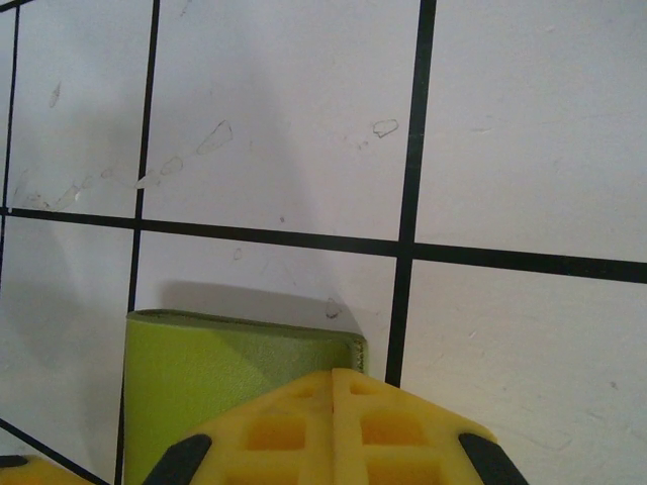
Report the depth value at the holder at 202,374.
~105 mm.
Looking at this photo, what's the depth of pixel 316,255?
~108 mm.
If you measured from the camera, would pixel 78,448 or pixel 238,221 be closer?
Pixel 238,221.
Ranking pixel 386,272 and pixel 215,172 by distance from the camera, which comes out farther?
Pixel 215,172.
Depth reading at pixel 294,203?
~111 mm.
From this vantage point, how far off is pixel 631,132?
~75 mm.
